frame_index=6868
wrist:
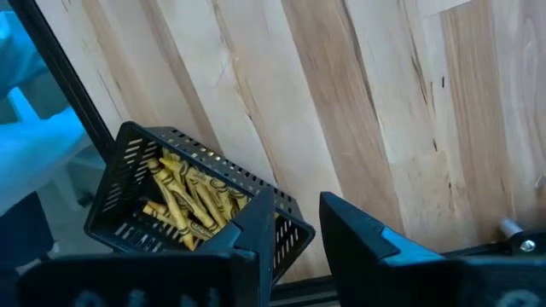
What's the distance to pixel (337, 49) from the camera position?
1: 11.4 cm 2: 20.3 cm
2
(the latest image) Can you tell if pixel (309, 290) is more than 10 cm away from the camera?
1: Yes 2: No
1
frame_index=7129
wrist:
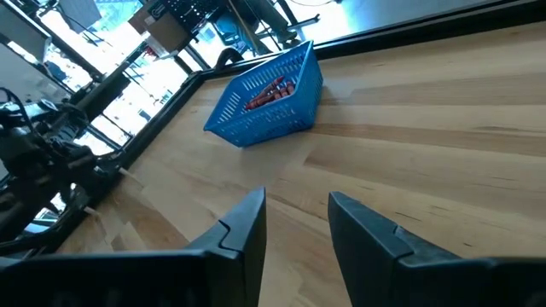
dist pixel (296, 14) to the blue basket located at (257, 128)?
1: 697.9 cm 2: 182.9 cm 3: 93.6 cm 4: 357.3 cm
4
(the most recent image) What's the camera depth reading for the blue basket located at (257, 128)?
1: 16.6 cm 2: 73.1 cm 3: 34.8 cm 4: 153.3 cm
3
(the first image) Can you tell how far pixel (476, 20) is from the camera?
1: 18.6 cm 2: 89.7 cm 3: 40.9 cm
1
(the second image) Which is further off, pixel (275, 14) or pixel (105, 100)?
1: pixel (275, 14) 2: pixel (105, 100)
1
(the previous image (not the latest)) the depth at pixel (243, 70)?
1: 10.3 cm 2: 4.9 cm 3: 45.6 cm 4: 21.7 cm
4
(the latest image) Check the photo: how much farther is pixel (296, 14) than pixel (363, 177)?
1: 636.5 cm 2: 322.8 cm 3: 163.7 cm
2
